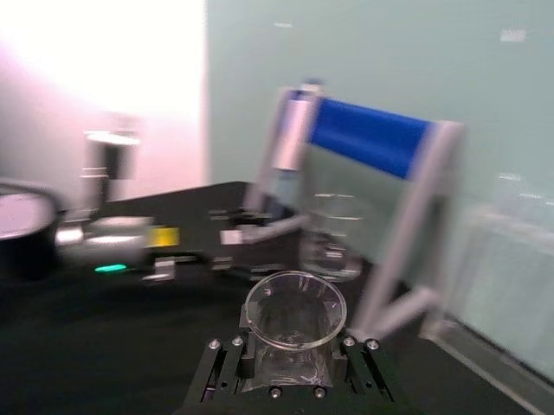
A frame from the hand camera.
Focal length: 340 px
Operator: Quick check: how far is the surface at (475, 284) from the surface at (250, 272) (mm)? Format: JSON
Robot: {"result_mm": 300}
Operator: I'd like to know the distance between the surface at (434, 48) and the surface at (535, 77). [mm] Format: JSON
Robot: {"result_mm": 124}
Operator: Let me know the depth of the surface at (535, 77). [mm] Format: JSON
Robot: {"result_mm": 353}
